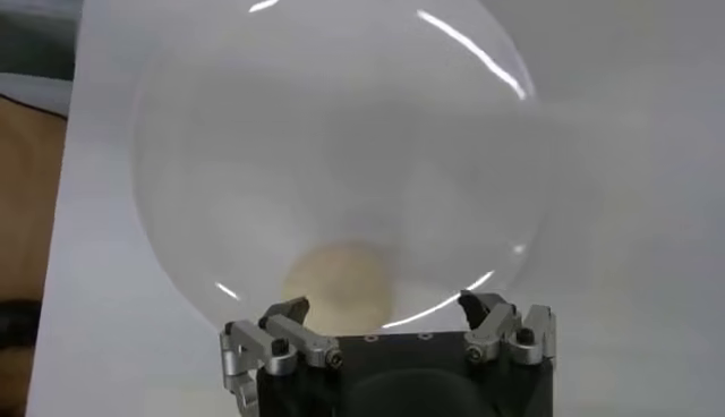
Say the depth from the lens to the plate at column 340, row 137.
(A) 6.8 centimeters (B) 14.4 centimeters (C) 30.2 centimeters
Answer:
C
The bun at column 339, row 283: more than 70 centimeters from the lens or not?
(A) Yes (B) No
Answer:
B
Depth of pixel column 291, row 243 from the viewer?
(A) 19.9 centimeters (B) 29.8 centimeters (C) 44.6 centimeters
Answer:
B
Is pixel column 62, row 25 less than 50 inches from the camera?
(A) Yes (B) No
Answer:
A
